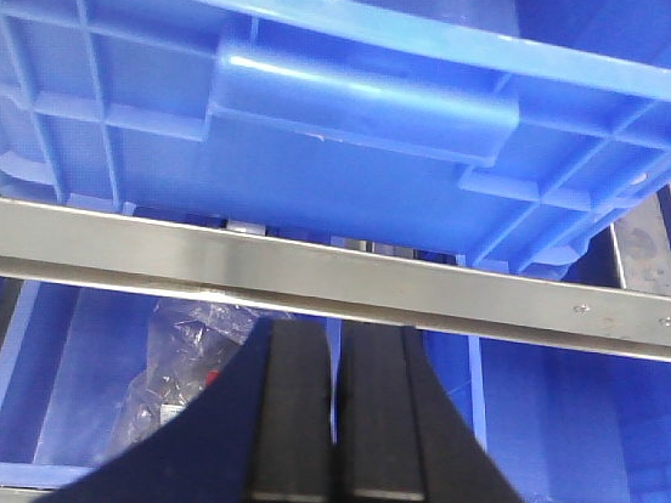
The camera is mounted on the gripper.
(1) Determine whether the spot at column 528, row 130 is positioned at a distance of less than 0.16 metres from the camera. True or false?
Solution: false
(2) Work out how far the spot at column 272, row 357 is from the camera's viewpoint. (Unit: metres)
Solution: 0.105 metres
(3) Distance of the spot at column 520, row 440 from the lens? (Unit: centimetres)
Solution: 86.0 centimetres
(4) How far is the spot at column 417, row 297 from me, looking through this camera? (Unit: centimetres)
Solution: 32.4 centimetres
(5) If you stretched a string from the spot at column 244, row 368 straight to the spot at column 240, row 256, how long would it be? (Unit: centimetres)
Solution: 22.5 centimetres
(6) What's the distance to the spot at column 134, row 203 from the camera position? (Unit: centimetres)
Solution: 30.9 centimetres
